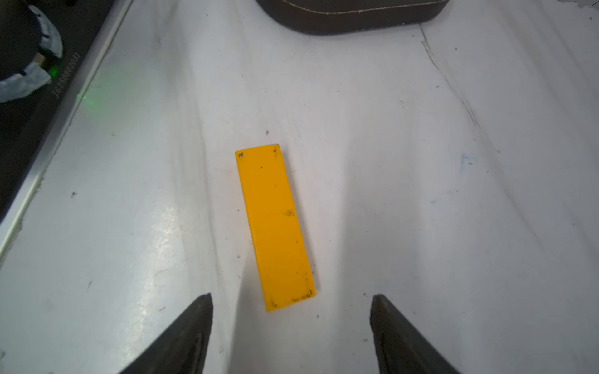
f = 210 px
Ignoring left-right and up-down, how far ahead of the fingers along the gripper's pointing direction is the flat amber block? Report lengths in inches. Tell me briefly.
Looks like 1.4 inches.
Which side would I find the flat amber block on relative to my fingers, left or right? Tell me briefly.
From what I can see, left.
